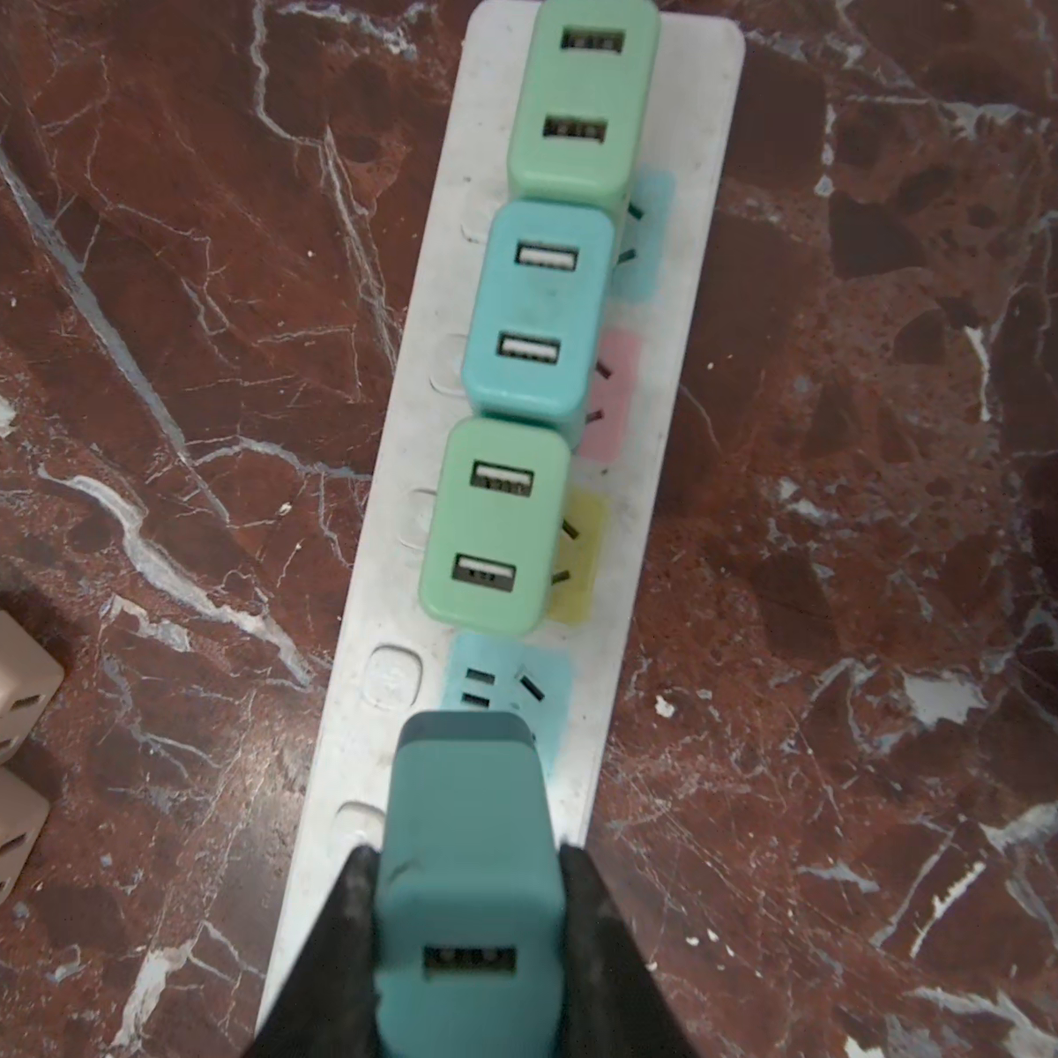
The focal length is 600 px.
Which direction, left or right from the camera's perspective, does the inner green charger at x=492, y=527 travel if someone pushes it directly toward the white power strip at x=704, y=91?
right
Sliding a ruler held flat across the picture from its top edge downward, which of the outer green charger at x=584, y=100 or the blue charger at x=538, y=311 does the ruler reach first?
the outer green charger
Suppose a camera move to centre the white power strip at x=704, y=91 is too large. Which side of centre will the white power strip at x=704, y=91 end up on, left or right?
left
